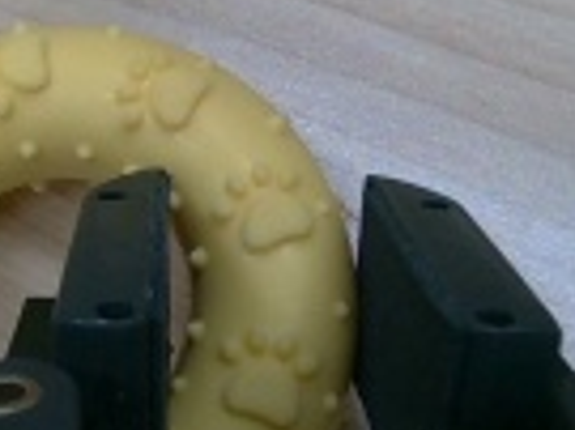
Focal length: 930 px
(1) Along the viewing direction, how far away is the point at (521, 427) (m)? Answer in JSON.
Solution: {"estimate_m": 0.077}
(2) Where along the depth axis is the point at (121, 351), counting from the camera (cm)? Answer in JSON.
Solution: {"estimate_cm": 7.1}
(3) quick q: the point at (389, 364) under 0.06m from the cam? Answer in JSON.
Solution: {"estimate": false}
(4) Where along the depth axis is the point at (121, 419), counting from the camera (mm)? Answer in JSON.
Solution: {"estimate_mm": 73}
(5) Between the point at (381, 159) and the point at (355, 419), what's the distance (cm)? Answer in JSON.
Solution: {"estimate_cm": 4.0}
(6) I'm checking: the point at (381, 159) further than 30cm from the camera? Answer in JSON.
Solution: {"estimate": false}
